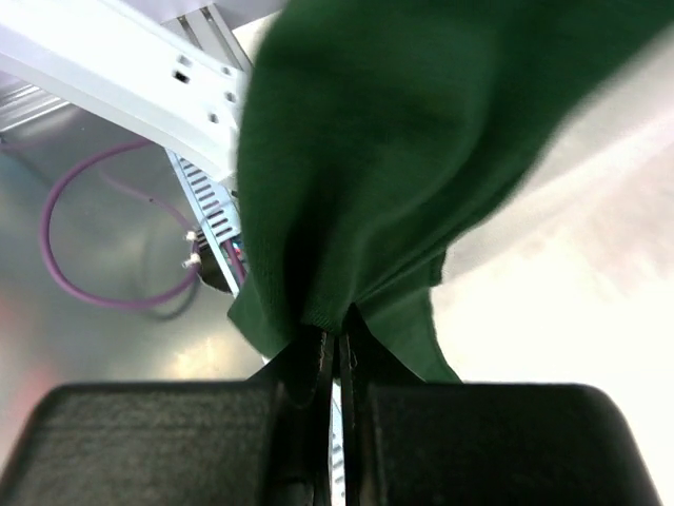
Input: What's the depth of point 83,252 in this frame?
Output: Around 40.7 centimetres.
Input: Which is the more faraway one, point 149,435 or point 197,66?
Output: It would be point 197,66.
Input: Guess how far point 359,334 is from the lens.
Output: Approximately 10.9 centimetres.
